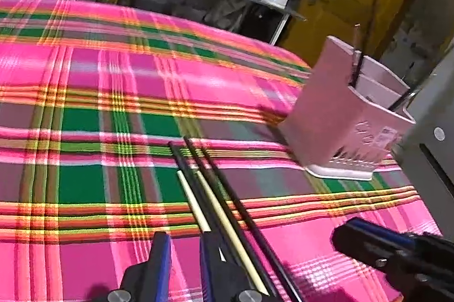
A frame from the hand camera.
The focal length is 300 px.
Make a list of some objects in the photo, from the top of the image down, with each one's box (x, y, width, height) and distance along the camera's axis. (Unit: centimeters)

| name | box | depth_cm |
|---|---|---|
| pink plastic utensil holder | [279, 36, 136, 144] | 29.1 |
| black chopstick | [168, 142, 74, 124] | 24.0 |
| beige chopstick | [194, 169, 75, 126] | 21.6 |
| beige chopstick | [176, 170, 35, 62] | 22.5 |

